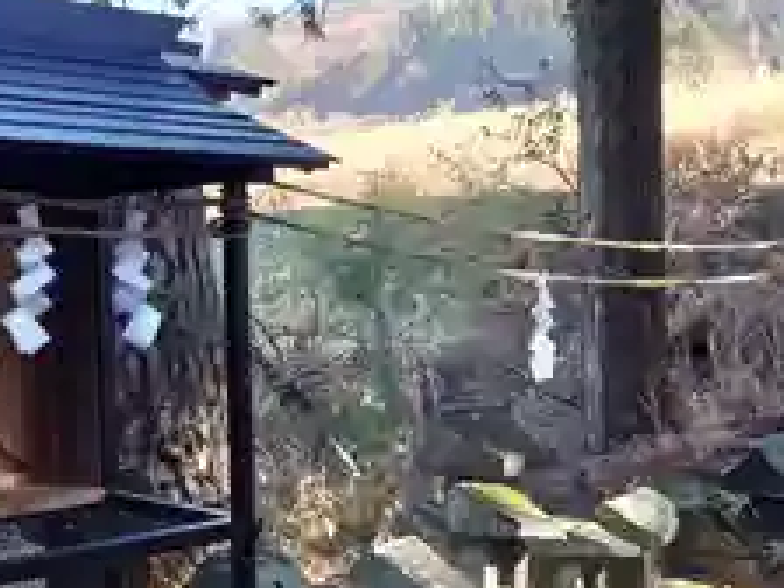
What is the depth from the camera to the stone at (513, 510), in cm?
395.9
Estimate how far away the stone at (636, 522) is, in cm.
436.3
